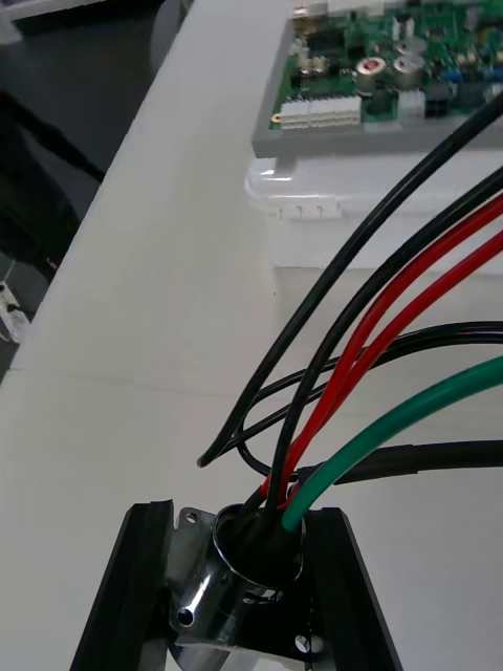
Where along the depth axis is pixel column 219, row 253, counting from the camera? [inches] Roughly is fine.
Roughly 17 in from the viewpoint.

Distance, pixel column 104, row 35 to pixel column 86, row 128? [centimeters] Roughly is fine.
The distance is about 94 cm.

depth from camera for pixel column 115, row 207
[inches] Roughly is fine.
20 in, roughly.

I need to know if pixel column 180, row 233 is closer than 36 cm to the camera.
no

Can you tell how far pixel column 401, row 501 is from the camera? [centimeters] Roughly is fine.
28 cm, roughly.

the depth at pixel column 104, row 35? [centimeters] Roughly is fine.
Estimated at 241 cm.

